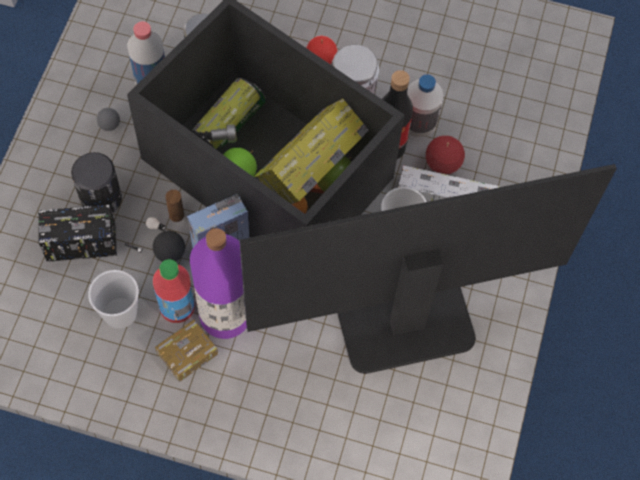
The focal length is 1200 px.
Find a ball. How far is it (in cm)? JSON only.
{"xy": [168, 246], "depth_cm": 204.7}
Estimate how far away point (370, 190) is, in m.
2.093
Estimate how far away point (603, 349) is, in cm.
293.9
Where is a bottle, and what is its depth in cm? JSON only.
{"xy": [219, 284], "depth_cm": 182.5}
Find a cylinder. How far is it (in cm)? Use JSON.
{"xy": [175, 205], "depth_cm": 206.9}
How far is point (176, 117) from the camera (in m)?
2.164
